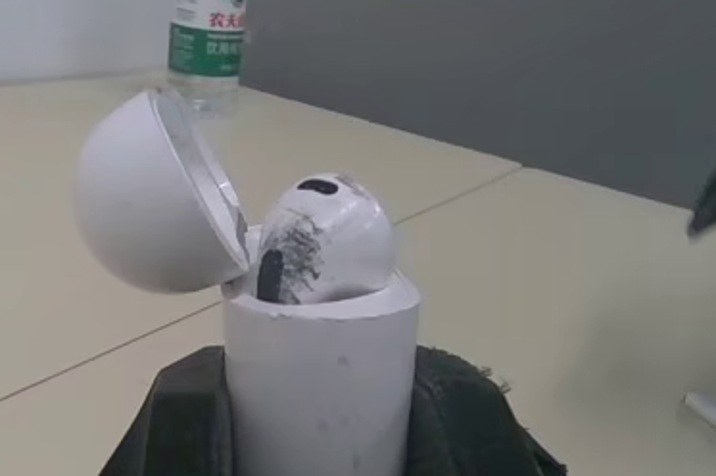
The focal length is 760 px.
the lid at 158,212 grasp width:
1.5 centimetres
the lid at 158,212 range from camera:
7.2 centimetres
